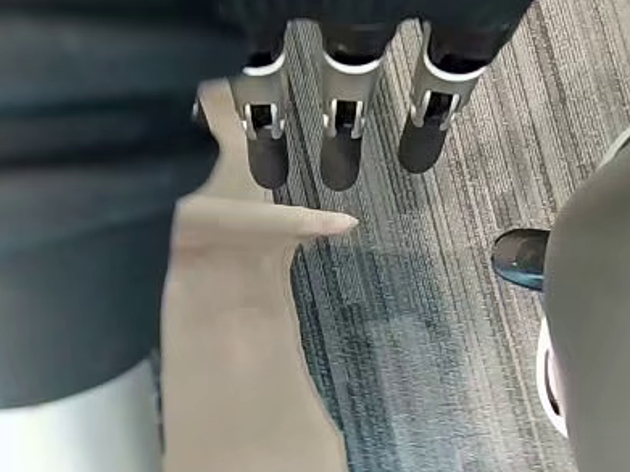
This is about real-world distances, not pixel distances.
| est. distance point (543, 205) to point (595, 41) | 186 mm. |
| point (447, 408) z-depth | 566 mm. |
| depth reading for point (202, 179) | 59 mm. |
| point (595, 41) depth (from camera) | 573 mm. |
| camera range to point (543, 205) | 565 mm. |
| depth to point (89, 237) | 51 mm. |
